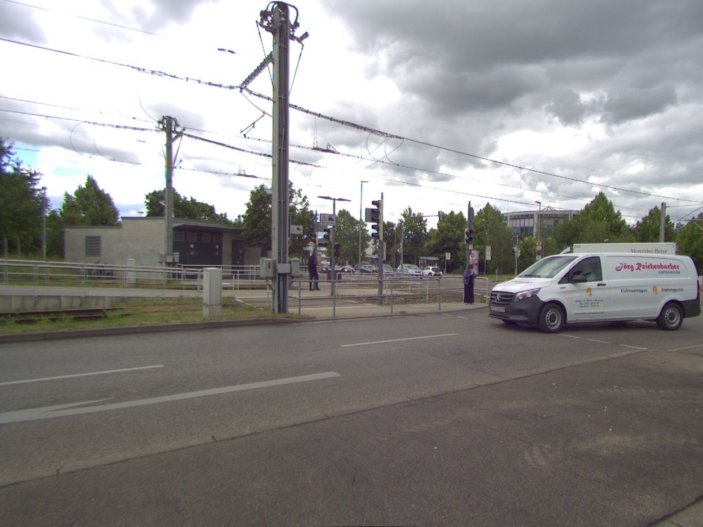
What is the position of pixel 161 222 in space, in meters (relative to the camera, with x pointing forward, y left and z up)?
(28.05, 11.98, 2.46)

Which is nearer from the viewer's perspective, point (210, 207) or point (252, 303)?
point (252, 303)

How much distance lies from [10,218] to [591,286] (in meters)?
29.8

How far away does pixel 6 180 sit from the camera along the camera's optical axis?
2715 centimetres

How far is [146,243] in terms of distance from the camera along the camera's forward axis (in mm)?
28337

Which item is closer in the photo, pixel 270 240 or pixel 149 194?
pixel 270 240

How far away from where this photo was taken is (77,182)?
1686 inches

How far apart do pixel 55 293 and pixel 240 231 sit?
19022 mm

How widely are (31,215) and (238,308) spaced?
2160cm

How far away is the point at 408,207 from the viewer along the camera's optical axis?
256 ft

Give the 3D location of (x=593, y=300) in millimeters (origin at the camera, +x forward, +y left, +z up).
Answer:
(10039, -5780, -841)

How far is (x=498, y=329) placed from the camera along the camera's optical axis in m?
9.70

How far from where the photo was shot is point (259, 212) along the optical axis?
32624 millimetres

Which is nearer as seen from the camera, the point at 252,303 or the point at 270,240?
the point at 270,240

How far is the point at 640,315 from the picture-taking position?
1056cm

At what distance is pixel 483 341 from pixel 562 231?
2552 inches

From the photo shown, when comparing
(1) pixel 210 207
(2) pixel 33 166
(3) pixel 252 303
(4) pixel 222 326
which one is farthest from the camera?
(1) pixel 210 207

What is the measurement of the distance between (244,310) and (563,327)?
815cm

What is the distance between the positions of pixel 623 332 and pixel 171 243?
21285 mm

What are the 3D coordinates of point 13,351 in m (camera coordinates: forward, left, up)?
(6.98, 5.23, -1.31)

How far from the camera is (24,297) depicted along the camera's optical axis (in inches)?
545

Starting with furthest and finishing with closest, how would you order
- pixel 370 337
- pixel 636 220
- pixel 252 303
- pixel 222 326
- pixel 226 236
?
pixel 636 220 → pixel 226 236 → pixel 252 303 → pixel 222 326 → pixel 370 337

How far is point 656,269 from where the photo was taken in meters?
10.5
